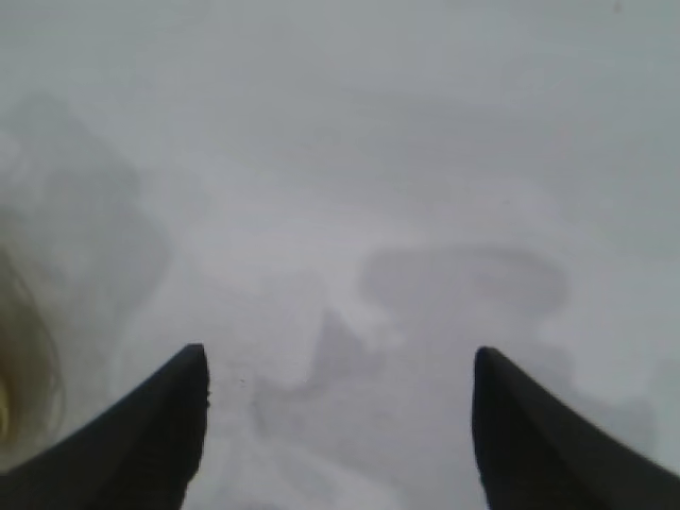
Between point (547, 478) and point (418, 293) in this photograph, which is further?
point (418, 293)

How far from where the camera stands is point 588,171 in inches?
9.34

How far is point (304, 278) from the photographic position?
0.833 feet

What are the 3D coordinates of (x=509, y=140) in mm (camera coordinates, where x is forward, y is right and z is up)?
(247, 75, 46)

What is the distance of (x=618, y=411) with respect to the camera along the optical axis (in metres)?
0.217

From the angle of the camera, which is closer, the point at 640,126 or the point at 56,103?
the point at 640,126

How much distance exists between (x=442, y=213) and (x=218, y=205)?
0.361ft

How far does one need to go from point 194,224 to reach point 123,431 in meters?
0.196

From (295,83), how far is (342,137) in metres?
0.040

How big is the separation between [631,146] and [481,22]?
0.294ft

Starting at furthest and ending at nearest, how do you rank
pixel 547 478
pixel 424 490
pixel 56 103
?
pixel 56 103
pixel 424 490
pixel 547 478

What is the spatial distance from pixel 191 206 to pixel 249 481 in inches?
5.21

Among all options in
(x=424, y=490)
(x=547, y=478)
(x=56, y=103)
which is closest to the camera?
(x=547, y=478)

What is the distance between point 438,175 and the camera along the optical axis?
0.820ft

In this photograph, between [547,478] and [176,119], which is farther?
[176,119]

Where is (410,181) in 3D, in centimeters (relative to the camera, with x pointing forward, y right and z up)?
(25.2, 3.1, 2.9)

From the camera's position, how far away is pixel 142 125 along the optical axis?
290mm

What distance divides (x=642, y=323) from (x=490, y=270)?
62 mm

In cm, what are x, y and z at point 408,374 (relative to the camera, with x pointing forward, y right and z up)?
(23.5, 2.8, -5.7)

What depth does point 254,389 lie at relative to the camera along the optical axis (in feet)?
0.815

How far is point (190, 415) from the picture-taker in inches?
4.19

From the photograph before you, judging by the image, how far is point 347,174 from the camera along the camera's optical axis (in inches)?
10.22

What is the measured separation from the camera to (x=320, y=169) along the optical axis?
0.864ft
